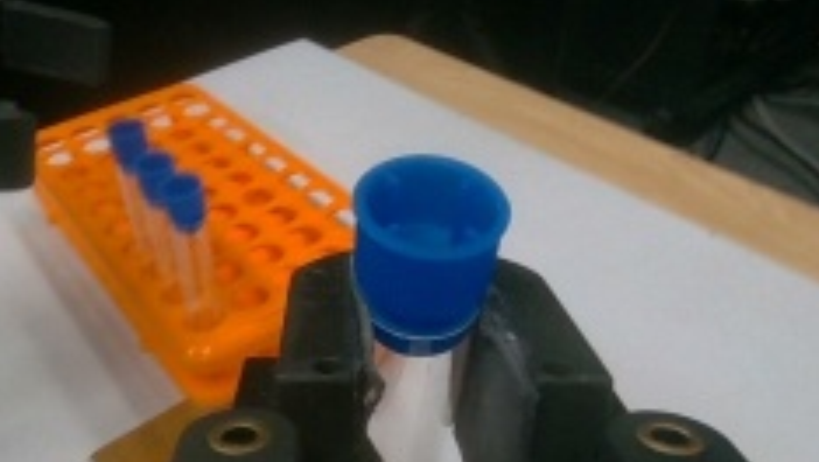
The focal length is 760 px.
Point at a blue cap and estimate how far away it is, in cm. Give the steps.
Position in the image: (432, 201)
Opposite edges: (432, 155), (432, 351)
Size in the image = 351 − 155 = 196 px
Actual size ≈ 2.1 cm
Distance from the camera = focal length × actual size / size in the image = 760 × 2.1 / 196 = 8.1 cm
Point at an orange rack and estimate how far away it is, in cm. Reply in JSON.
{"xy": [281, 218], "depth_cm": 39.5}
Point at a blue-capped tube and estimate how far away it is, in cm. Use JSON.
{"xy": [183, 194], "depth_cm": 28.0}
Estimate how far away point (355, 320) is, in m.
0.08
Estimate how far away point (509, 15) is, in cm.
169.7
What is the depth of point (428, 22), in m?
1.68
